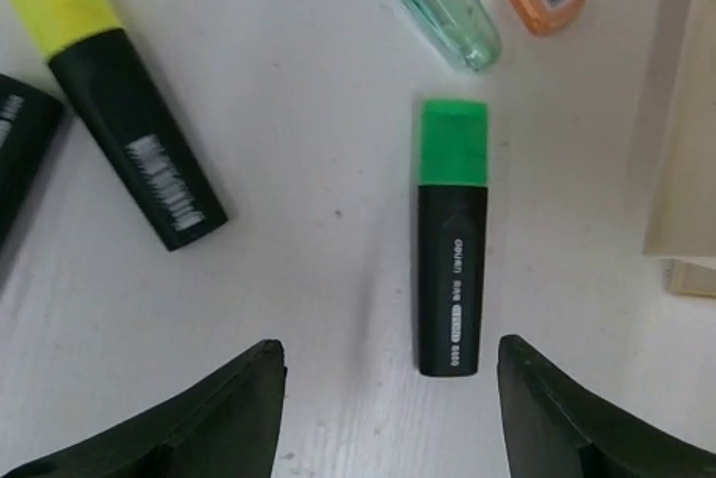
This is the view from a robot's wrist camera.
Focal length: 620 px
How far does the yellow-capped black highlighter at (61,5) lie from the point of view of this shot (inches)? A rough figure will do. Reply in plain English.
The estimated depth of the yellow-capped black highlighter at (61,5) from the camera is 8 inches.

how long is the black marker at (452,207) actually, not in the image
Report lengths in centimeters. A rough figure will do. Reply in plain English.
End to end, the black marker at (452,207) spans about 10 centimeters.

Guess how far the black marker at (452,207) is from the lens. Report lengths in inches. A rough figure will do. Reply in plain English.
From the viewpoint of this photo, the black marker at (452,207) is 9 inches away.

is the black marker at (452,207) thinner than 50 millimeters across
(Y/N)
Y

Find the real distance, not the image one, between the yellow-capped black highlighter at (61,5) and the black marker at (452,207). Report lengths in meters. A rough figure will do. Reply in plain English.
distance from the yellow-capped black highlighter at (61,5) to the black marker at (452,207) is roughly 0.14 meters

